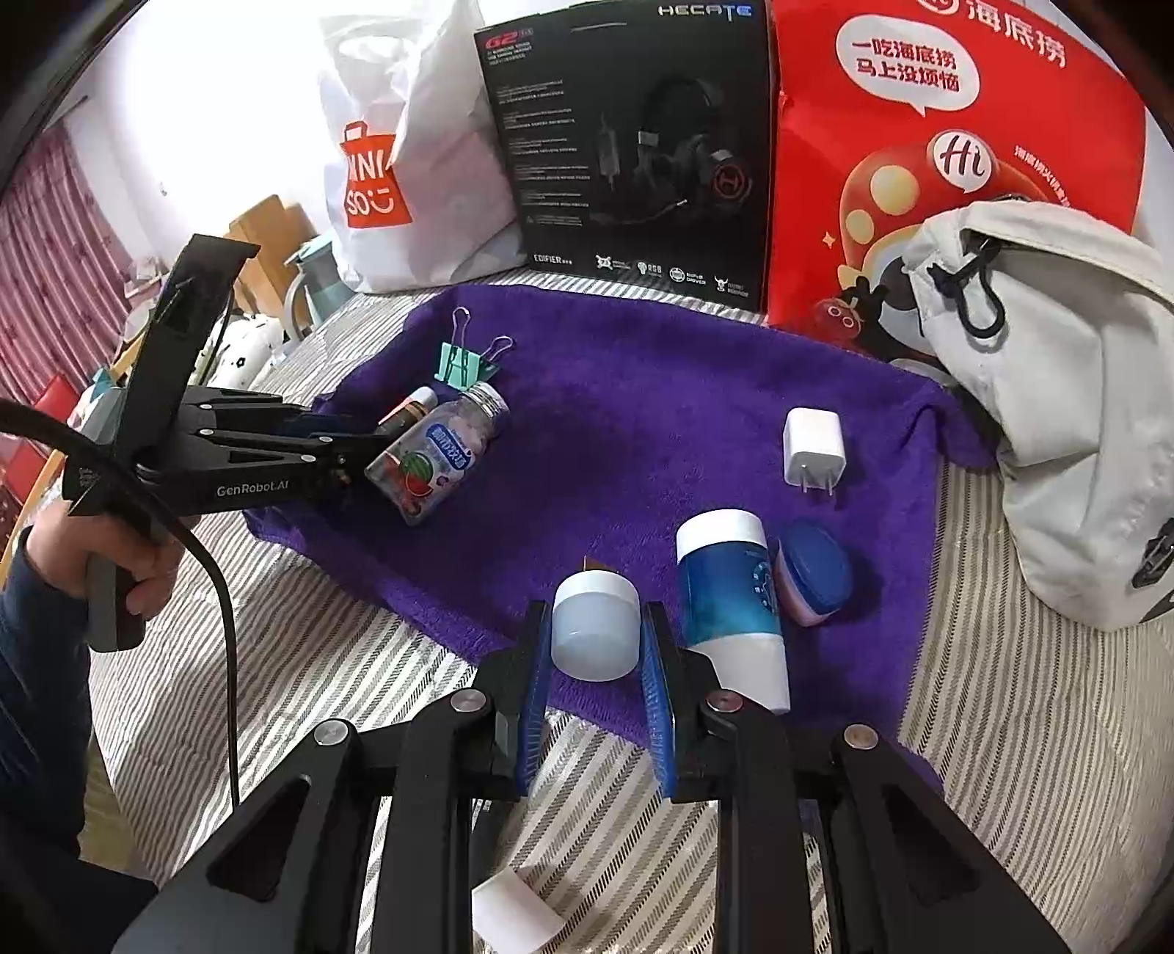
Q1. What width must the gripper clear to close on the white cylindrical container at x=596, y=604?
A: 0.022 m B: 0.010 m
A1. A

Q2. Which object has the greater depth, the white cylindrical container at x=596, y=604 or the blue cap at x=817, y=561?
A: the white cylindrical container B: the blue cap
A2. B

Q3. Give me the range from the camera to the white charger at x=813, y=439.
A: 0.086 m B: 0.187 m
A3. B

